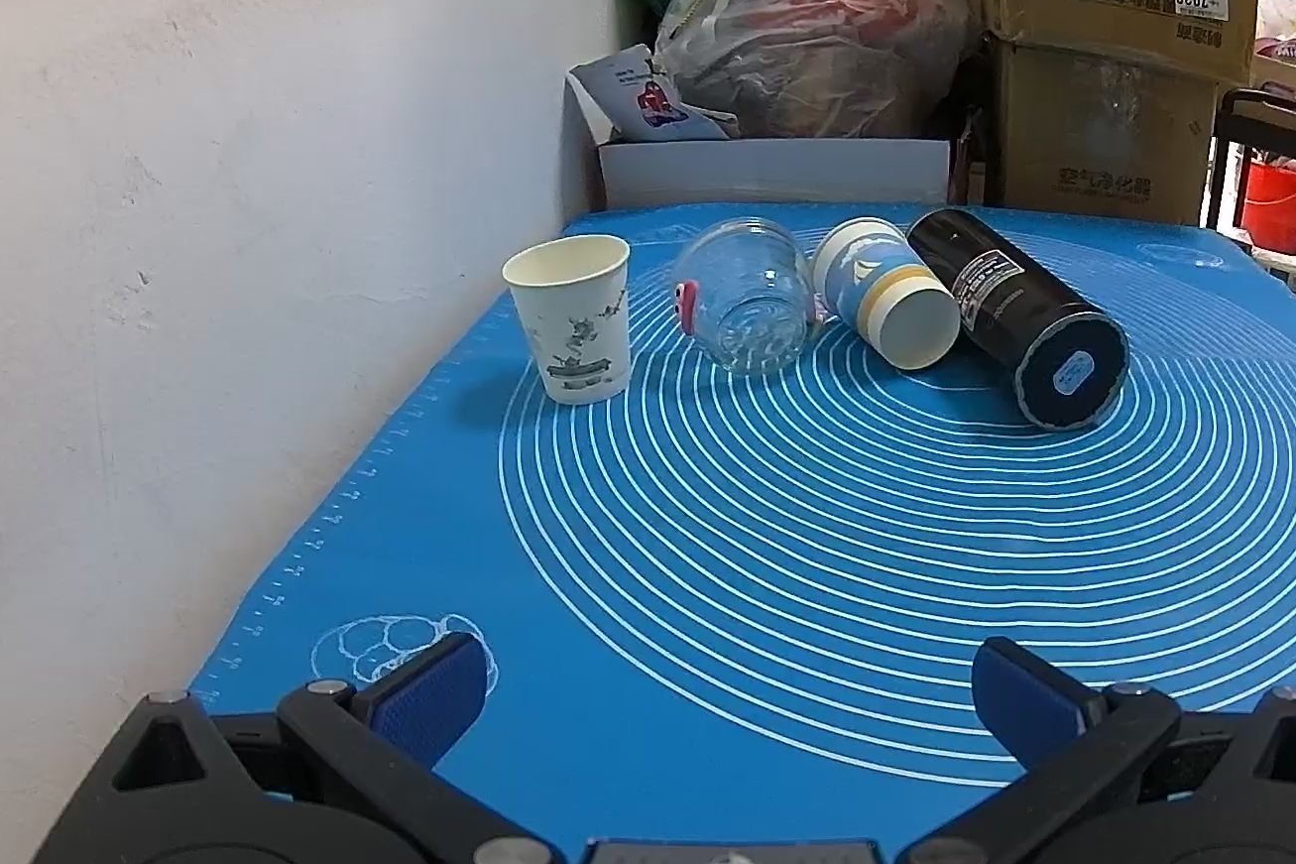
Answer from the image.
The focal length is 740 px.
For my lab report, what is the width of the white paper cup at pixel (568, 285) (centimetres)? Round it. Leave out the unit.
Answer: 6
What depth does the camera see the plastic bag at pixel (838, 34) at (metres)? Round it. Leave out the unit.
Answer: 0.68
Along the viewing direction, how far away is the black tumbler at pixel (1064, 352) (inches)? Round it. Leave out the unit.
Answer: 13
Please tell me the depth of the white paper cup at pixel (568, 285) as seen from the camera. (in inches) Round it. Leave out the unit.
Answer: 14
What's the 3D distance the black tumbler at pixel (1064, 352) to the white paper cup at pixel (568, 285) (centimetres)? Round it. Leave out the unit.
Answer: 25
